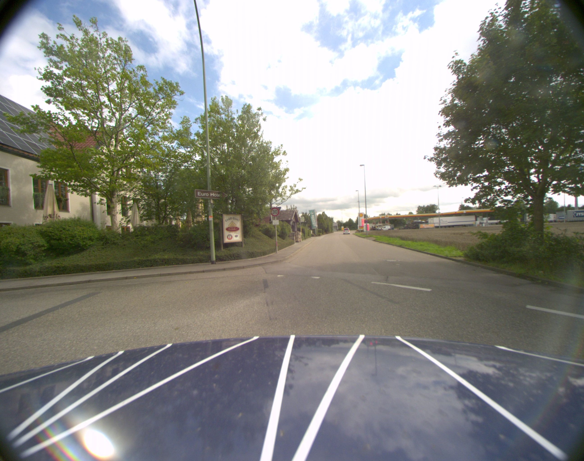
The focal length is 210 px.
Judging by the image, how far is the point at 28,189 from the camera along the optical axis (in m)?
14.2

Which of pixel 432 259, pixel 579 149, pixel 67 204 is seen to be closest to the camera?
pixel 579 149

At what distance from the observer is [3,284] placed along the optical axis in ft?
22.6

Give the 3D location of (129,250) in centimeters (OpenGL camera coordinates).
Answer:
(-697, -76, -873)

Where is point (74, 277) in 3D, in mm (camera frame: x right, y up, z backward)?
(-7997, -1638, -7502)

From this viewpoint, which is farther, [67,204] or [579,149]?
[67,204]

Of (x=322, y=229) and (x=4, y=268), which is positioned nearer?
(x=4, y=268)

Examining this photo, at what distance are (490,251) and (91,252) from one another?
16.1 metres

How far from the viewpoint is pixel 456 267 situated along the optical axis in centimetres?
877

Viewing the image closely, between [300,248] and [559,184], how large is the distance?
14306 millimetres

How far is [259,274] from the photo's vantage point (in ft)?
26.7

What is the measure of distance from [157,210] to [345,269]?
2177cm

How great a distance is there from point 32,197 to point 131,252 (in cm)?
1323

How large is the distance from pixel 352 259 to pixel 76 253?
12.6 m

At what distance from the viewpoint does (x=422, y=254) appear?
12.9 metres

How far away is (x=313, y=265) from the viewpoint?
1035 cm

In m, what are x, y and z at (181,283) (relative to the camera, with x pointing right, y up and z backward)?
(-3.81, -1.72, -7.01)

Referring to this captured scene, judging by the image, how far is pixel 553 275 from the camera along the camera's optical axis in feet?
20.8

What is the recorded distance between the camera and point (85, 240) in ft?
26.2

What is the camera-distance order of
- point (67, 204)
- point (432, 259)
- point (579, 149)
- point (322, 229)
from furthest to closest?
point (322, 229) > point (67, 204) > point (432, 259) > point (579, 149)

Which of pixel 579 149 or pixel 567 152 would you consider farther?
pixel 567 152

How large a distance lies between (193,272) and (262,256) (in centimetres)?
369

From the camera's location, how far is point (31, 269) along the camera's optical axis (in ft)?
23.8
